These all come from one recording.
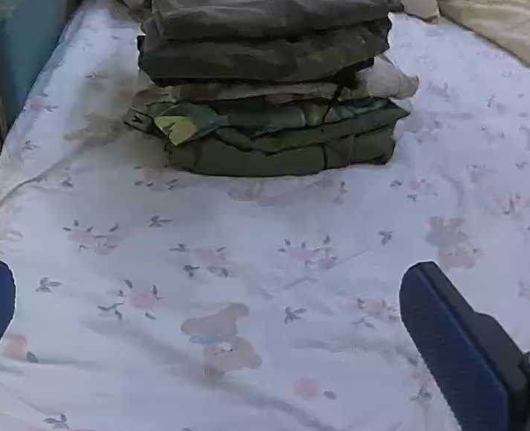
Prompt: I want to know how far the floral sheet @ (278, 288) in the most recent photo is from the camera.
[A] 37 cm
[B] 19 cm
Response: [A] 37 cm

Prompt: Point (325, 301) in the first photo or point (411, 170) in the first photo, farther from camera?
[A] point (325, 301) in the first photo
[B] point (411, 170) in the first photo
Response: [B] point (411, 170) in the first photo

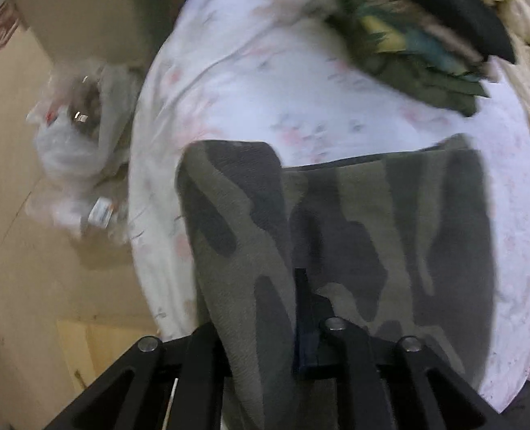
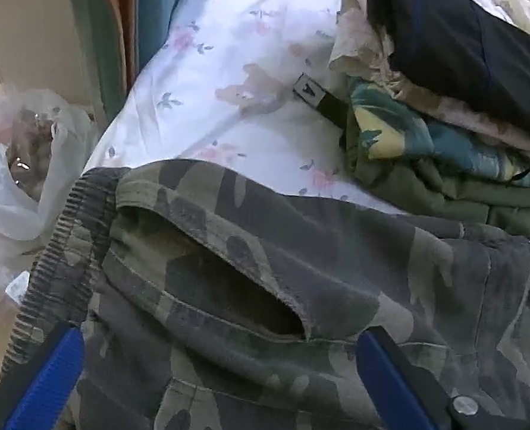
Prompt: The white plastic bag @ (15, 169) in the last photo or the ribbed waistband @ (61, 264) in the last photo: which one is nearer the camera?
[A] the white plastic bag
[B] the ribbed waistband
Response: [B] the ribbed waistband

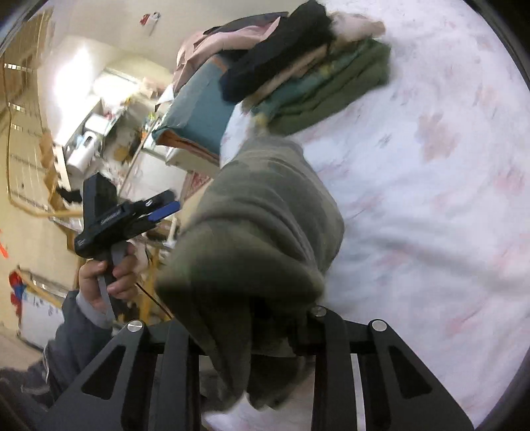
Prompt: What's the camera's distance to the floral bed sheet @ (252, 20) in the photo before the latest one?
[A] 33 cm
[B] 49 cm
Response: [A] 33 cm

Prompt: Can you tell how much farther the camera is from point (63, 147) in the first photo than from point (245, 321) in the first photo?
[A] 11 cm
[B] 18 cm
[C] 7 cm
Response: [A] 11 cm

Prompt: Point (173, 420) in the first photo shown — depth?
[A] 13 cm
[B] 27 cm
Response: [B] 27 cm

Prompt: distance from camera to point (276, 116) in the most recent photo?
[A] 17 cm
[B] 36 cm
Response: [B] 36 cm

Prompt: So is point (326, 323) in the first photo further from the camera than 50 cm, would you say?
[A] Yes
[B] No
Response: [B] No

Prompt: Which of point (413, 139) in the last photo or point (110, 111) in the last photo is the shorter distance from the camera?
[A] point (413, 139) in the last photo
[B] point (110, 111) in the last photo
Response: [A] point (413, 139) in the last photo

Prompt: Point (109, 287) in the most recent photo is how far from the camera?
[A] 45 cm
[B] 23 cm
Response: [B] 23 cm

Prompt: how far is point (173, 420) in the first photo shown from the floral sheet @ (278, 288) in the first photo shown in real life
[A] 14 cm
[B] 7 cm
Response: [A] 14 cm

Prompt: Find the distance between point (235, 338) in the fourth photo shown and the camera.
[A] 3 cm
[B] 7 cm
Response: [B] 7 cm

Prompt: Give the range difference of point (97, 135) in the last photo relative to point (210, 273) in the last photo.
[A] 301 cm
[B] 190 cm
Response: [B] 190 cm

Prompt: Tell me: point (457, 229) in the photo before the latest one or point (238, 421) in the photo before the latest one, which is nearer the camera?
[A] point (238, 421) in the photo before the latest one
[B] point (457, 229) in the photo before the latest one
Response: [A] point (238, 421) in the photo before the latest one

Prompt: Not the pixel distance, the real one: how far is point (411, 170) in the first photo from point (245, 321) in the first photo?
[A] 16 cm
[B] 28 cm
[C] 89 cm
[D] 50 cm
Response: [B] 28 cm

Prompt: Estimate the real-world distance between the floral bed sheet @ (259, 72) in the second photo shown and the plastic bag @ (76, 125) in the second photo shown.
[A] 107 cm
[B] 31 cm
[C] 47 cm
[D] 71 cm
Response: [C] 47 cm

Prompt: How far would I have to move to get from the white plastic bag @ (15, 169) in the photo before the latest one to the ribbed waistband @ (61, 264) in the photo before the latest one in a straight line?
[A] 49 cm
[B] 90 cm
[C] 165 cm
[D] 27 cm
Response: [A] 49 cm

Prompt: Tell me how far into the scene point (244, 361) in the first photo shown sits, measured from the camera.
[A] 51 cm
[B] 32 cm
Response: [B] 32 cm

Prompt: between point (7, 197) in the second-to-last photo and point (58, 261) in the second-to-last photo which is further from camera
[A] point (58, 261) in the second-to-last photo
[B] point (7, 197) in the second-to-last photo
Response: [B] point (7, 197) in the second-to-last photo

